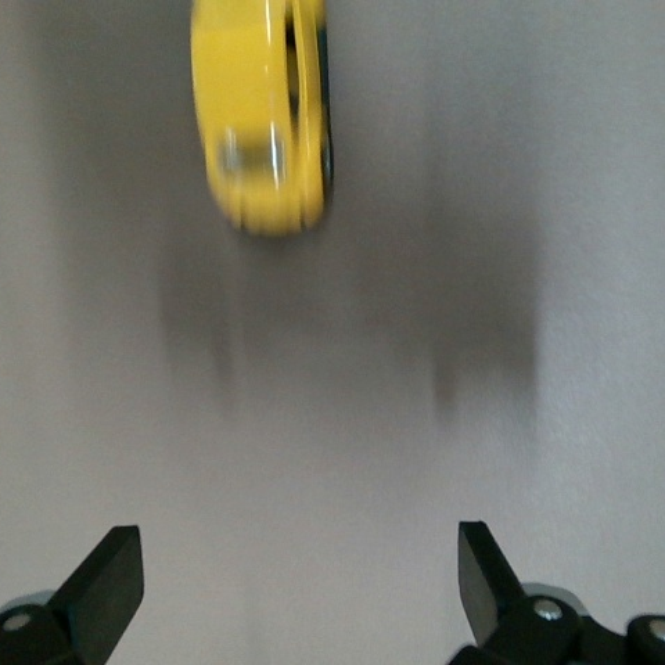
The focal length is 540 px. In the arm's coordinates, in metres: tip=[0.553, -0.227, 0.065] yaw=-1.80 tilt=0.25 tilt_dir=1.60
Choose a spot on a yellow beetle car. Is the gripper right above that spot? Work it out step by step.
Yellow beetle car: pixel (258, 49)
Going straight down, the gripper lands at: (350, 443)
Offset right in the picture: about -0.021 m
Offset up in the picture: about 0.149 m
Picture right, in the arm's axes = (cos(yaw), sin(yaw)) = (cos(-1.80), sin(-1.80)) = (-0.227, -0.974)
Picture up, in the arm's axes = (-sin(yaw), cos(yaw)) = (0.974, -0.227)
Move = offset right * picture right + offset up * picture up = -0.021 * (-0.227, -0.974) + 0.149 * (0.974, -0.227) = (0.150, -0.013) m
Goal = tip + move = (0.553, -0.227) + (0.150, -0.013) = (0.703, -0.240) m
Length of the move = sqrt(0.150^2 + (-0.013)^2) = 0.151 m
Lined up (within 0.02 m)? 0.151 >= 0.02, so no
